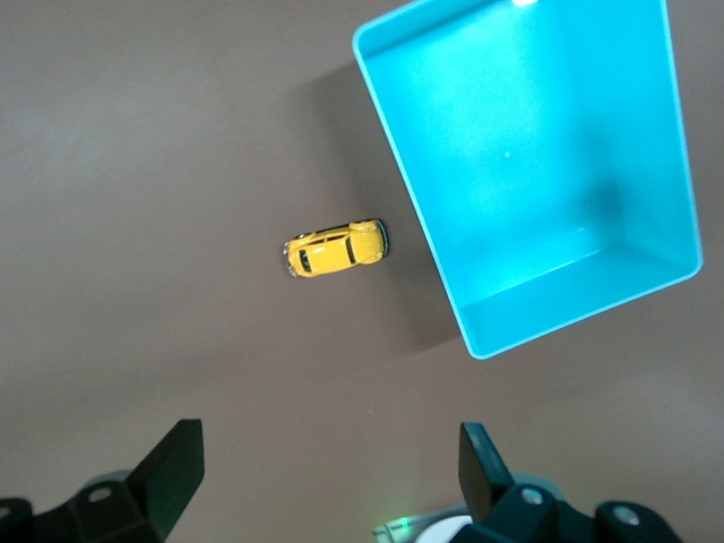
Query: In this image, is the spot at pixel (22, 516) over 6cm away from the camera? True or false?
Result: true
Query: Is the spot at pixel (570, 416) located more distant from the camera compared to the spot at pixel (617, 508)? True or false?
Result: true
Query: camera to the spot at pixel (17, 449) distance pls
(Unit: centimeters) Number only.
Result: 56.0
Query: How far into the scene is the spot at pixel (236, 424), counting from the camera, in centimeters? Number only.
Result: 57.0
